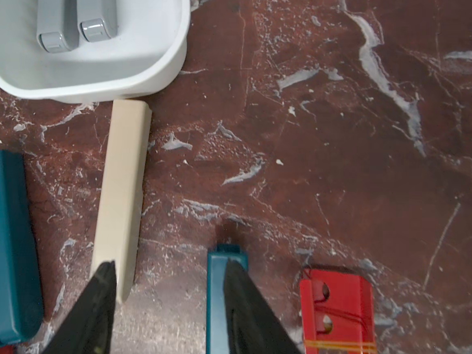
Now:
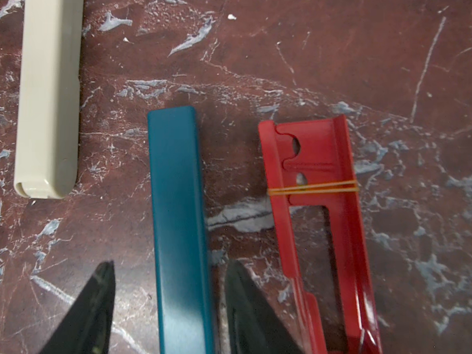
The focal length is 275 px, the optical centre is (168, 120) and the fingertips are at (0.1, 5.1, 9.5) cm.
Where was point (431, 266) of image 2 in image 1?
out of view
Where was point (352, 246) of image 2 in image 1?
out of view
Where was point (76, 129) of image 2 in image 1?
[136, 235]
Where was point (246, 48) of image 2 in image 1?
[289, 193]
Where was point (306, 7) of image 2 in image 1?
[344, 167]
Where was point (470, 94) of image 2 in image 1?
out of view
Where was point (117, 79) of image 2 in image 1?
[175, 196]
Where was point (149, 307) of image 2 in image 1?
out of view
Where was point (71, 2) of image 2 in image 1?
[145, 130]
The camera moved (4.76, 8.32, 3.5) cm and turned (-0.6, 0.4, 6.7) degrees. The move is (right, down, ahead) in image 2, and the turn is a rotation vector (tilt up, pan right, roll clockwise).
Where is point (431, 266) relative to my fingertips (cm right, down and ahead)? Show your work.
In image 1: out of view, so can't triangulate
Depth: about 14.1 cm
Right of the camera: about 13.6 cm
Down from the camera: about 7.0 cm
Offset = (right, down, depth) - fingertips = (13.6, 7.0, 14.1) - (0.1, 5.1, 9.5) = (13.5, 1.9, 4.6) cm
Between the fingers? no
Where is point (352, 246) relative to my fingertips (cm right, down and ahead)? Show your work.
In image 1: out of view, so can't triangulate
Depth: about 14.2 cm
Right of the camera: about 9.5 cm
Down from the camera: about 6.1 cm
Offset = (right, down, depth) - fingertips = (9.5, 6.1, 14.2) - (0.1, 5.1, 9.5) = (9.4, 1.0, 4.7) cm
Between the fingers? no
